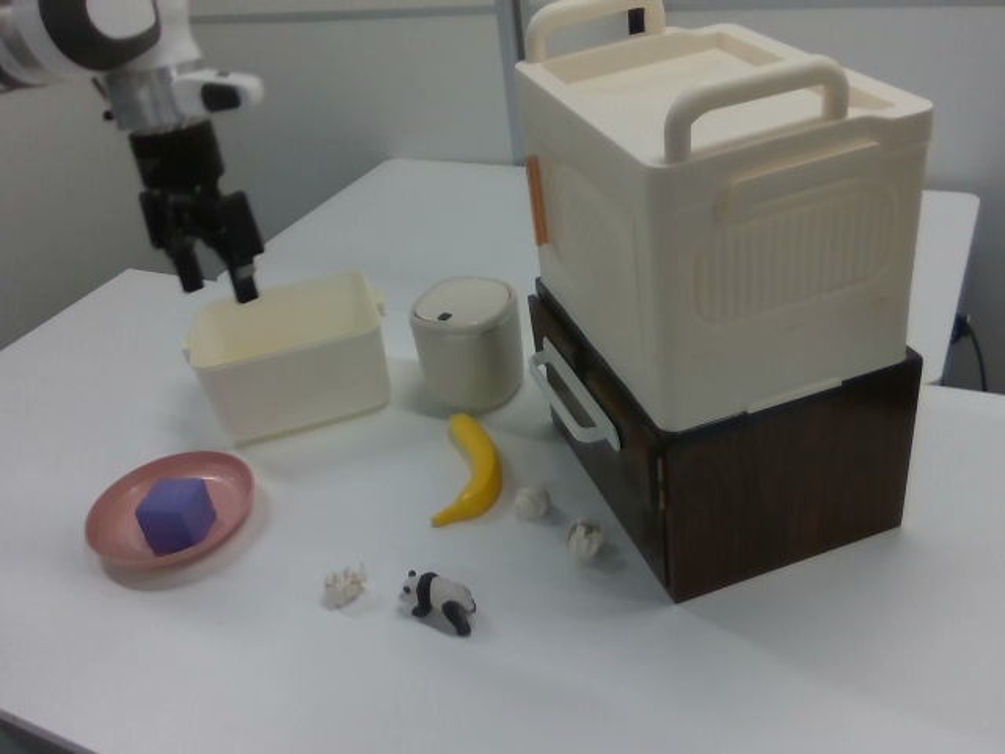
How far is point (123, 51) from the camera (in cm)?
74.6
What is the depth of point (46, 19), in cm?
69.6
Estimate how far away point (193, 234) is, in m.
0.892
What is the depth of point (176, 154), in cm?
83.6
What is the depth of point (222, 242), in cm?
87.0
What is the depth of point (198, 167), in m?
0.849
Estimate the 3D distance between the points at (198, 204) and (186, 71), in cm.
11.6
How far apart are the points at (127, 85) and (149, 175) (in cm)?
7.9
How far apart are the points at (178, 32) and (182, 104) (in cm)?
6.1
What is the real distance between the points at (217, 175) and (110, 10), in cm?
17.4
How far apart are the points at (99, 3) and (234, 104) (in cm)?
13.9
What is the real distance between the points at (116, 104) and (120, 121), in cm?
1.5
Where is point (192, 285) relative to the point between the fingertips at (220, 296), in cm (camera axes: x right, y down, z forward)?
-3.5, -1.3, 2.3
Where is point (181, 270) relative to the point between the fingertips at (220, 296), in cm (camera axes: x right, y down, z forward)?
-4.2, -2.6, 1.1
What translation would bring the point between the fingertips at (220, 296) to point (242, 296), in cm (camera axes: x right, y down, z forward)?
3.2, 0.3, -3.9
